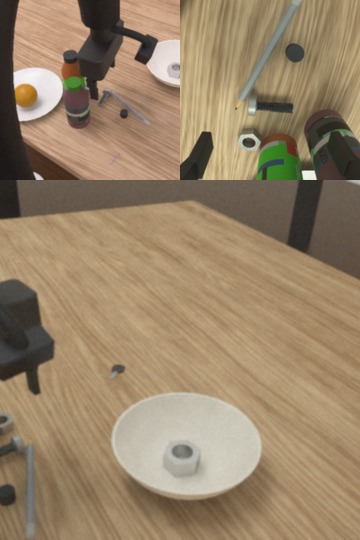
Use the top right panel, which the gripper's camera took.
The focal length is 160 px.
Q1. Where does the nut @ (249,144) lie vertically with respect to the gripper's line of approach, according to the wrist camera?
A1. Should be 56 mm down.

Q2. Where does the bottle @ (319,140) lie vertically with respect to the gripper's line of approach, according to the wrist camera?
A2. Should be 18 mm down.

Q3. Where does the bolt @ (269,106) lie vertically with respect to the gripper's line of approach, according to the wrist camera?
A3. Should be 3 mm up.

Q4. The bottle @ (319,140) on the left side of the tool?
A4. No.

